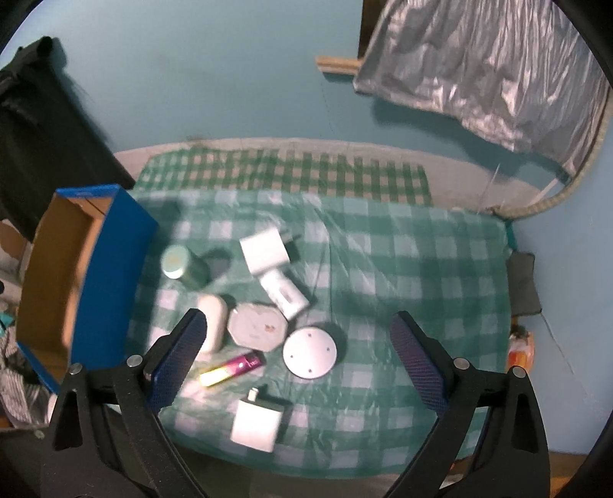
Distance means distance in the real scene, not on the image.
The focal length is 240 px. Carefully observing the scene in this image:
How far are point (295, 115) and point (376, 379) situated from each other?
732 millimetres

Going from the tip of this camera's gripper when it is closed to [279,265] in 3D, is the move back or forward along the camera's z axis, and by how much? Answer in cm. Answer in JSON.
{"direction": "forward", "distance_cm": 15.5}

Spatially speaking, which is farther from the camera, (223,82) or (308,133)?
(308,133)

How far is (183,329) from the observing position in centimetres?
8.6

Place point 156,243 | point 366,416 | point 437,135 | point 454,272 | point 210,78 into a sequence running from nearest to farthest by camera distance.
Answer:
point 366,416
point 454,272
point 156,243
point 210,78
point 437,135

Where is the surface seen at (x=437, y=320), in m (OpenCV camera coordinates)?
(0.184, 0.095, 0.260)

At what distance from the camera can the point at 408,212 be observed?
0.32 meters

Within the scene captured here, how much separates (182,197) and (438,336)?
1.435 ft

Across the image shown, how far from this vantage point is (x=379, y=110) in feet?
1.96

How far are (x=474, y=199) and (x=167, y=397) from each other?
48.16 inches

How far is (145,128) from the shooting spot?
0.72 metres

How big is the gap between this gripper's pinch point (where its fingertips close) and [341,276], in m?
0.17

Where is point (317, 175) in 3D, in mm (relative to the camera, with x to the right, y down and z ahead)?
(67, -242, 763)

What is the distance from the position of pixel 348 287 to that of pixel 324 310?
0.04m

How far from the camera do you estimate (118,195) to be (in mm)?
234

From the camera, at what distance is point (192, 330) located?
9.2cm

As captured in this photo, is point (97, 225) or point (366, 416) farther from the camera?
point (97, 225)

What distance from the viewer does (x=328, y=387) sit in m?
0.24

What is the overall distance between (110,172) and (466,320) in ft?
4.61

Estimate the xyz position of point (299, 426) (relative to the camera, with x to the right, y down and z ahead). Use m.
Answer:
(0.003, 0.214, 0.224)

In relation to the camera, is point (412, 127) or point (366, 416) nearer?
point (366, 416)

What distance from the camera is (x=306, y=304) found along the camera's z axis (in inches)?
10.18

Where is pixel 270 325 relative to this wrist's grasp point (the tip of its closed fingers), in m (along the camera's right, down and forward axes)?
(-0.032, 0.050, 0.126)

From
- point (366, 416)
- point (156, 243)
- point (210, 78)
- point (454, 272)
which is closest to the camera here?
point (366, 416)

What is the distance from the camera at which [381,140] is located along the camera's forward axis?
2.331 ft

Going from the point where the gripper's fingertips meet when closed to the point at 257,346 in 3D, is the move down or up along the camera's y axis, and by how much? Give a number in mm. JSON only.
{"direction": "down", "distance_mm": 74}

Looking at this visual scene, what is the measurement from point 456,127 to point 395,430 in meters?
0.82
